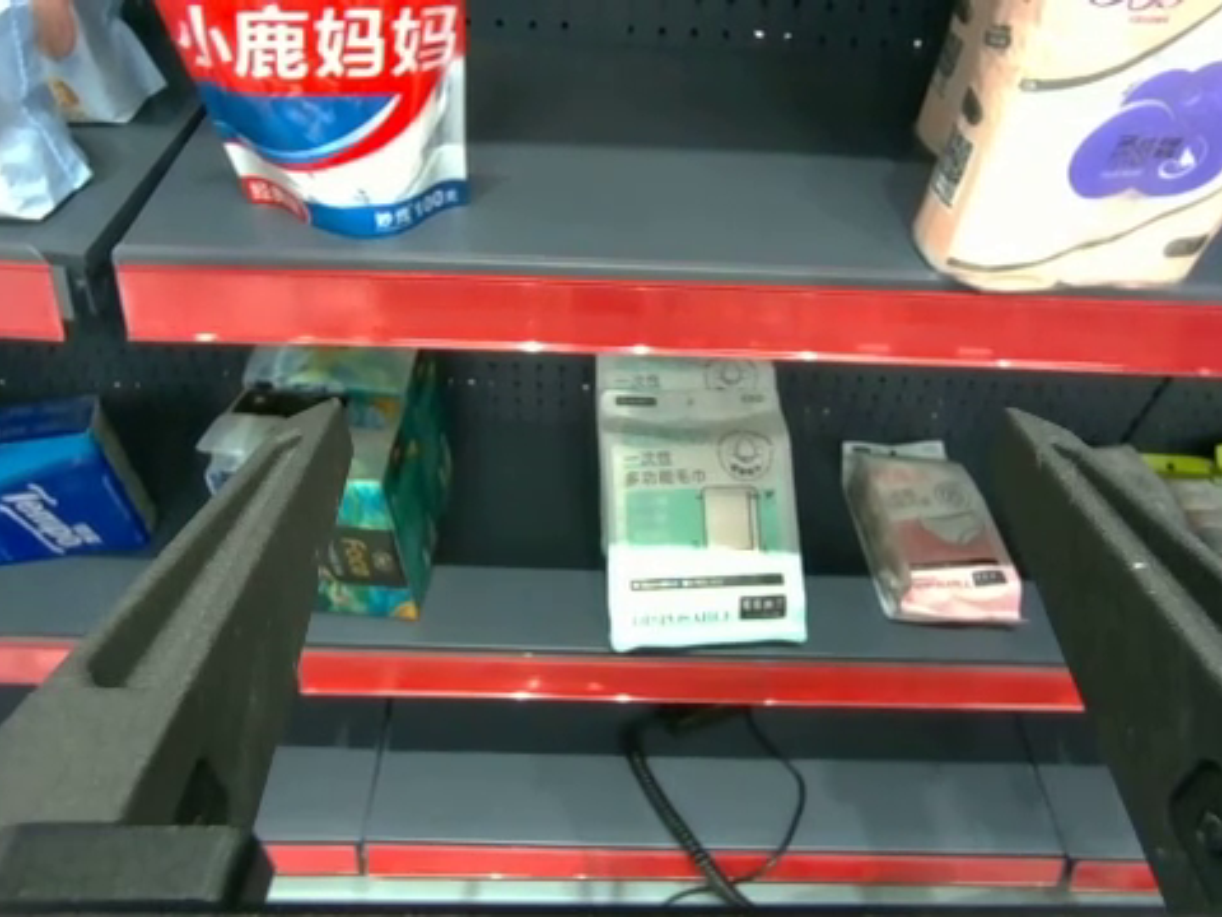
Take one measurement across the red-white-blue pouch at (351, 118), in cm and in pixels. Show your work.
Real span: about 12.5 cm
Edge pixels: (212, 118), (462, 118)
Apparent span = 462 - 212 = 250 px
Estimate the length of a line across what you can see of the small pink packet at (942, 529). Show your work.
Real span: about 12.2 cm
Edge pixels: (865, 555), (988, 514)
Apparent span = sqrt((988 - 865)^2 + (555 - 514)^2) = 130 px
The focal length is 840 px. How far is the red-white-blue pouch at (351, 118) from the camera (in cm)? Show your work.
Depth = focal length * real span / apparent span = 840 * 12.5 / 250 = 42.0 cm
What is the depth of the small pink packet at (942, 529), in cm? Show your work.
Depth = focal length * real span / apparent span = 840 * 12.2 / 130 = 78.8 cm
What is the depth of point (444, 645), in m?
0.699
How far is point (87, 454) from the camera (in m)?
0.670
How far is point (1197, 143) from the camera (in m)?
0.387
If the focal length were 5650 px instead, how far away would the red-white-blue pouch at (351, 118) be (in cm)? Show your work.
Depth = focal length * real span / apparent span = 5650 * 12.5 / 250 = 282.5 cm
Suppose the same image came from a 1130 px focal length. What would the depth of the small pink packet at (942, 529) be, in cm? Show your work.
Depth = focal length * real span / apparent span = 1130 * 12.2 / 130 = 106.0 cm
